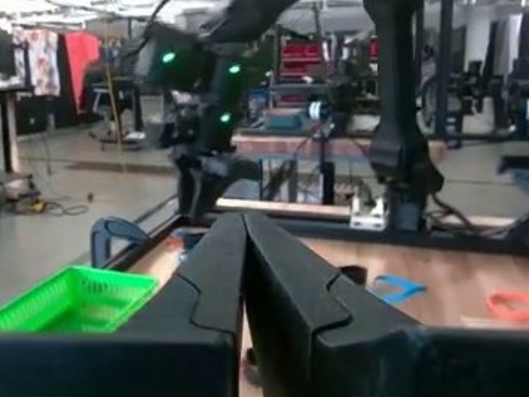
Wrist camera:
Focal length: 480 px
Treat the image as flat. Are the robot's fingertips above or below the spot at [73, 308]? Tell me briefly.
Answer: The robot's fingertips appear above the spot at [73, 308] in the image.
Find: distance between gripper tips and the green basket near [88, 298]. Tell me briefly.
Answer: It's 44.9 cm.
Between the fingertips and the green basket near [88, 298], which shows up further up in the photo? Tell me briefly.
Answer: In the photo, the fingertips appear further up.
